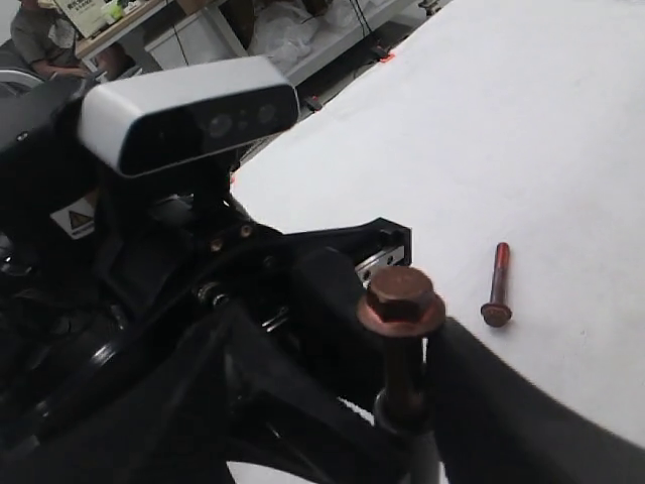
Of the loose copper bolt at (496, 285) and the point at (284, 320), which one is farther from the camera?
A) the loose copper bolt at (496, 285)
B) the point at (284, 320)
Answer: A
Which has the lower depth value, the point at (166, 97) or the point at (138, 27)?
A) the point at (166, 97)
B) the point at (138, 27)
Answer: A
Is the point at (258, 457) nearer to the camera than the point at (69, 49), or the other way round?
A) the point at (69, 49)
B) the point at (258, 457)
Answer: B
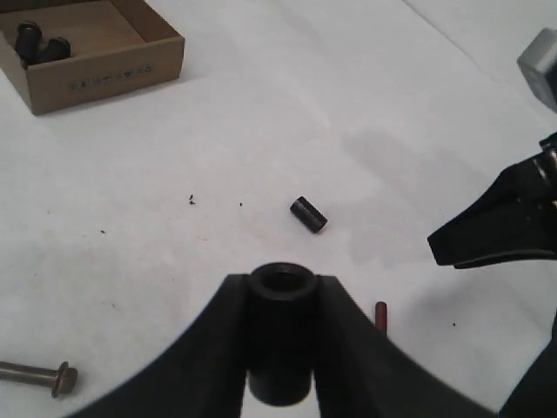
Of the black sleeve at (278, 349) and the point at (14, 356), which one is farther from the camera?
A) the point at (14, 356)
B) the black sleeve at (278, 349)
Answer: A
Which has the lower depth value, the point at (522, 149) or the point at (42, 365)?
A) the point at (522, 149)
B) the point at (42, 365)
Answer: B
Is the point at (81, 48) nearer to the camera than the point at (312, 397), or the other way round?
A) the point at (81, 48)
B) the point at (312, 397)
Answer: B
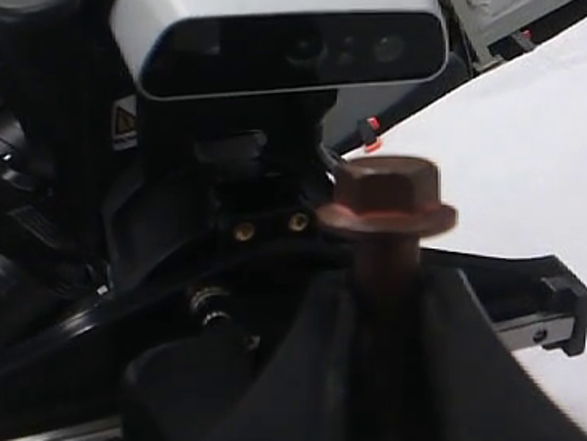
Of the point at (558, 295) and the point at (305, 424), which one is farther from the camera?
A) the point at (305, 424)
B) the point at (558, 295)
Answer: B
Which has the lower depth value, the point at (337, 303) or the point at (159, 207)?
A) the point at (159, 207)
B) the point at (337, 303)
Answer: B
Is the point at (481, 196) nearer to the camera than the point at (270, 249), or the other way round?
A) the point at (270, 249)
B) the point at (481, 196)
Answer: A
